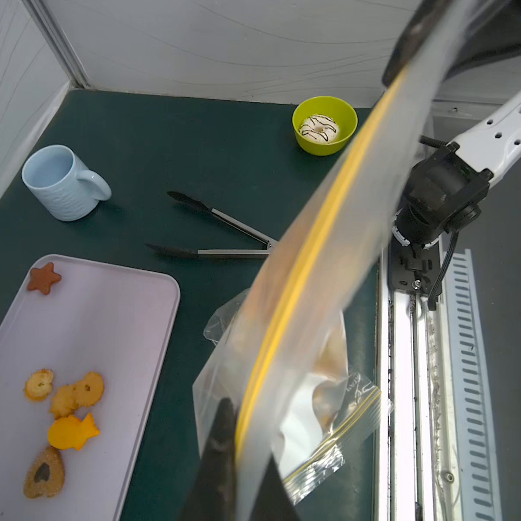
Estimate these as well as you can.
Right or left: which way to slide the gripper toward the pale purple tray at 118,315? The pale purple tray at 118,315? left.
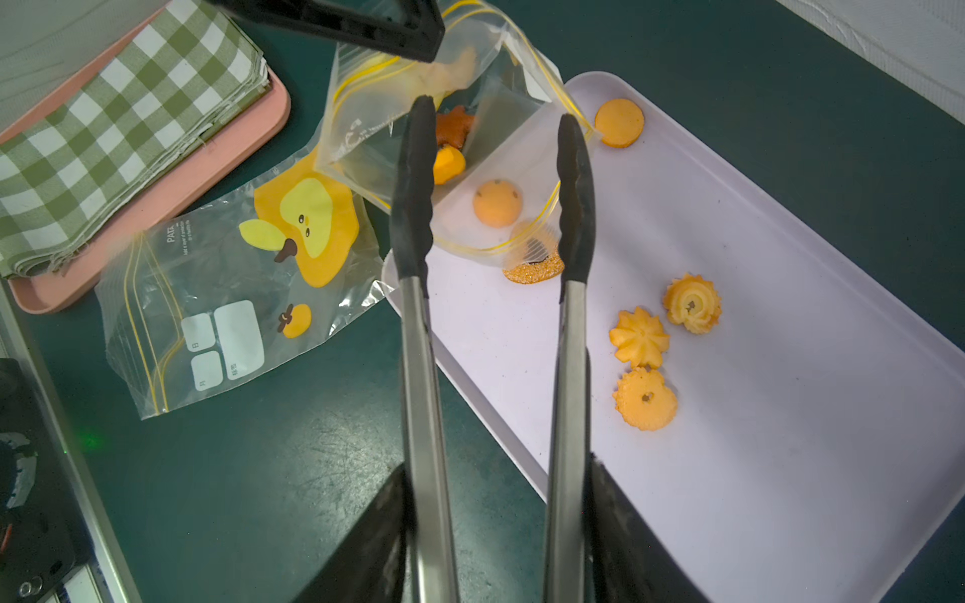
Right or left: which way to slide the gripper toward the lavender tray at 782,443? The lavender tray at 782,443? right.
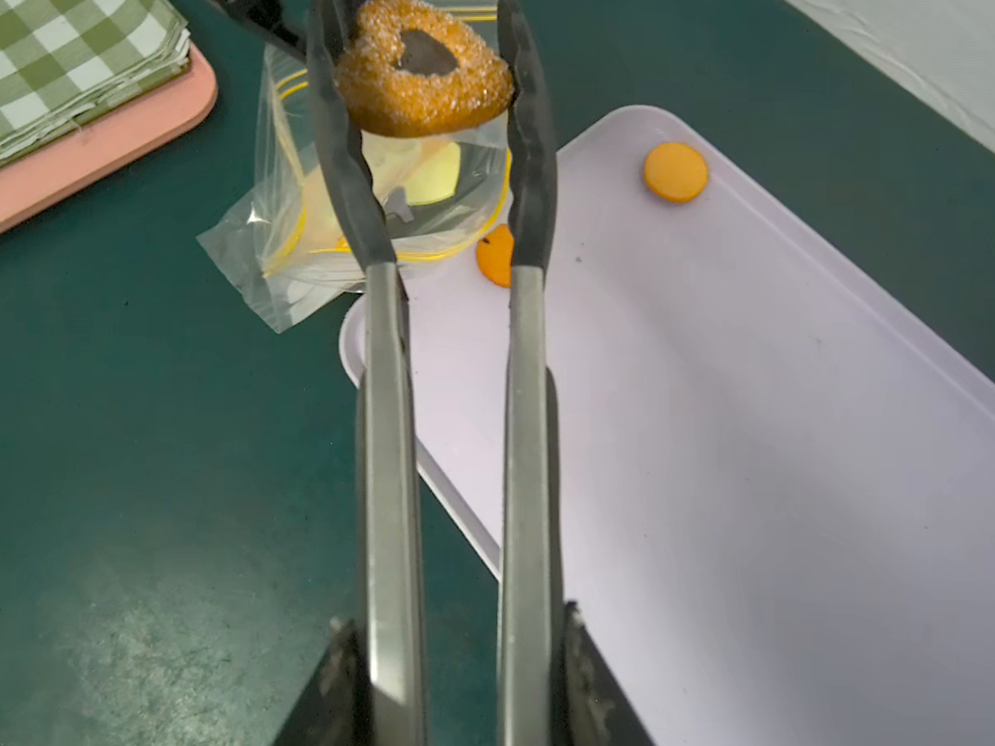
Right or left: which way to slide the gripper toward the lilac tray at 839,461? The lilac tray at 839,461? right.
